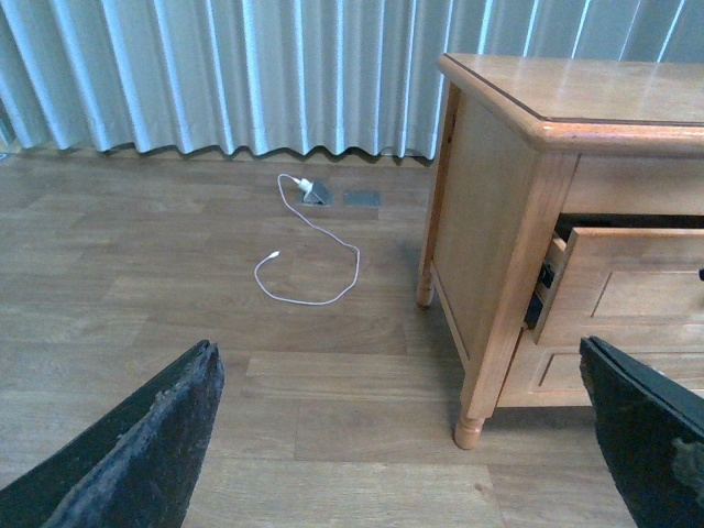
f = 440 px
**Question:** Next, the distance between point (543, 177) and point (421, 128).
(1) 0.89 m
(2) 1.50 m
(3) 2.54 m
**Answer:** 2

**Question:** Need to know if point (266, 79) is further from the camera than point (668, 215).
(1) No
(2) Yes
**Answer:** 2

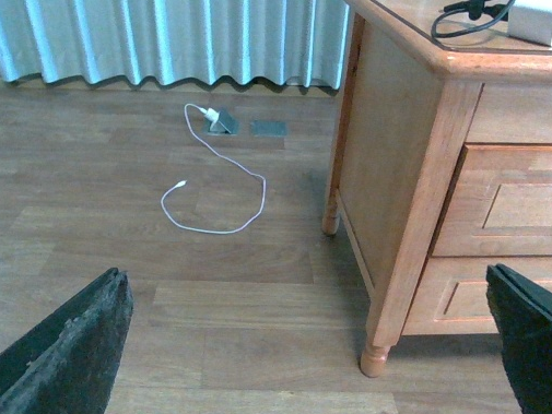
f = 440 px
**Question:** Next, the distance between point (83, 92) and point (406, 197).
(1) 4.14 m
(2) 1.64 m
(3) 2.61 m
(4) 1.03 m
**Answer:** 2

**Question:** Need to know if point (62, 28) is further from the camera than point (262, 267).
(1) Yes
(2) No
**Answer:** 1

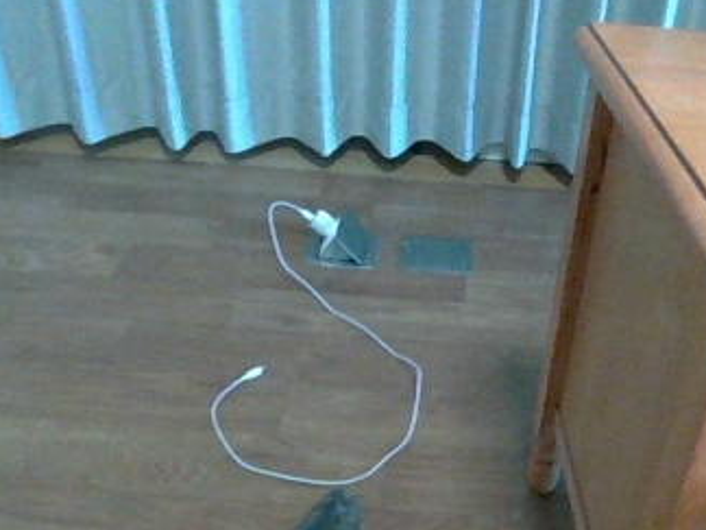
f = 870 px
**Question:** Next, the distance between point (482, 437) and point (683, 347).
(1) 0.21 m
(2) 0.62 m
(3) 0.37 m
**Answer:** 2

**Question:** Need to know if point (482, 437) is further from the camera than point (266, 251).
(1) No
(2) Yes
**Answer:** 1

